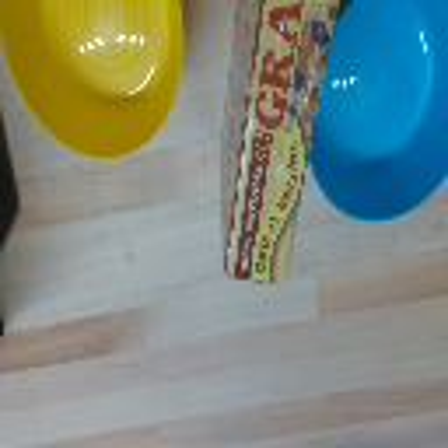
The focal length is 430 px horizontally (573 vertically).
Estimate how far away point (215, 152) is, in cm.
34.8
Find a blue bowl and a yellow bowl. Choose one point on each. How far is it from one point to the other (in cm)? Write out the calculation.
Blue bowl: pixel (376, 106), depth: about 33.7 cm
Yellow bowl: pixel (96, 71), depth: about 32.3 cm
Offset across the image: about 21.3 cm
Depth offset = 33.7 - 32.3 = 1.4 cm
Distance = sqrt(offset across the image^2 + depth offset^2) = sqrt(21.3^2 + 1.4^2) = 21.3 cm
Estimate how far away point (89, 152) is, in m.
0.31
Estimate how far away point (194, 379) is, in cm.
43.3
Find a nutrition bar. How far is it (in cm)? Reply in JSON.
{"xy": [271, 148], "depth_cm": 21.9}
